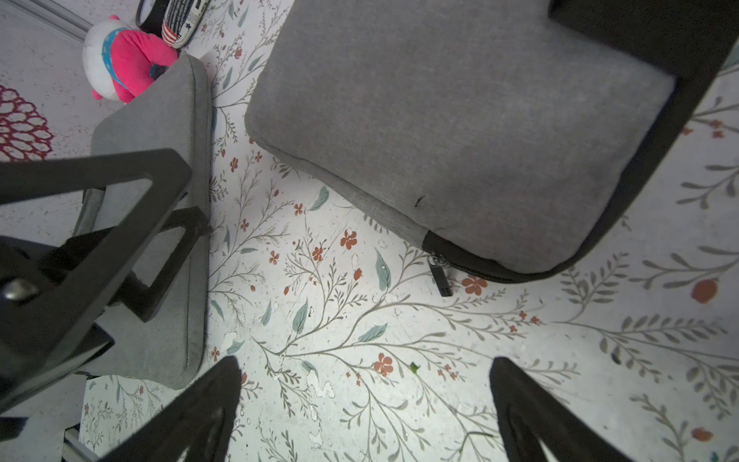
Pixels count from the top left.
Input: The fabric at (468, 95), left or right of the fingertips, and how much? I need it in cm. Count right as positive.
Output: 5.9
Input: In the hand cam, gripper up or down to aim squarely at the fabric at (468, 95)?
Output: up
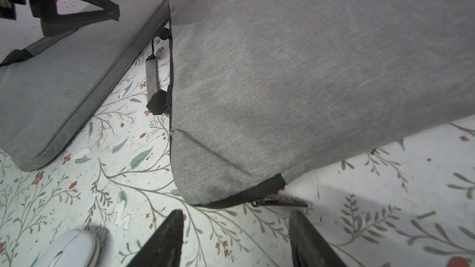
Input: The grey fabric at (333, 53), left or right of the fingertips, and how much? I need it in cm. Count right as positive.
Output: 7.6
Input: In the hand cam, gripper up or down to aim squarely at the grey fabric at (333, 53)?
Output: up
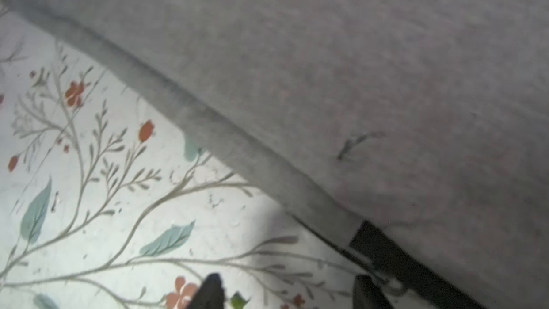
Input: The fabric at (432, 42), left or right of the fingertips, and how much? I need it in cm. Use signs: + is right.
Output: 3.6
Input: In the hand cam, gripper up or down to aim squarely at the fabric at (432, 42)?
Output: up
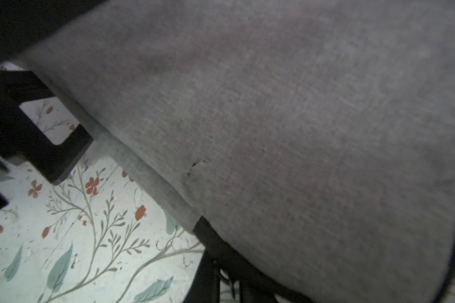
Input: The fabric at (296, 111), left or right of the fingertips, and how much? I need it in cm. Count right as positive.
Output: 2.7
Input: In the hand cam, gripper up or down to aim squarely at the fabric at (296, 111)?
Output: up
